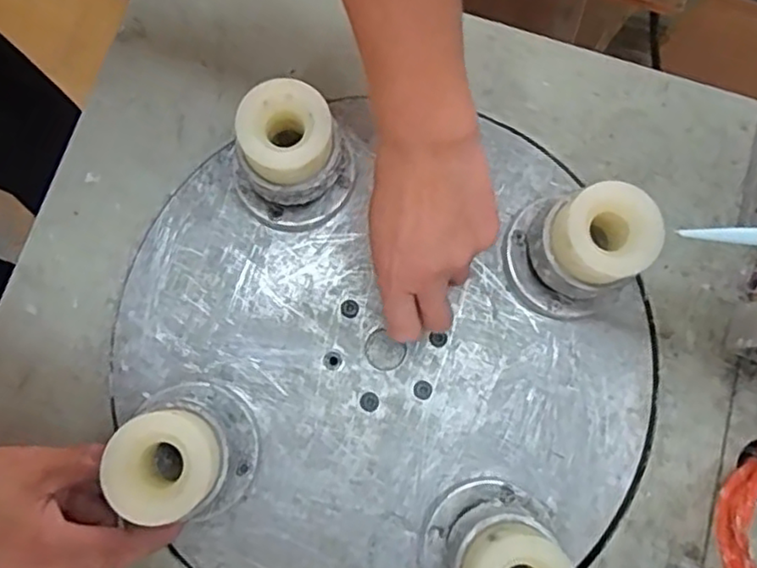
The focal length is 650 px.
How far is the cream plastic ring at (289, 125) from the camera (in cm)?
36.8
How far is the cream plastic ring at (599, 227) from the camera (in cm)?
36.0
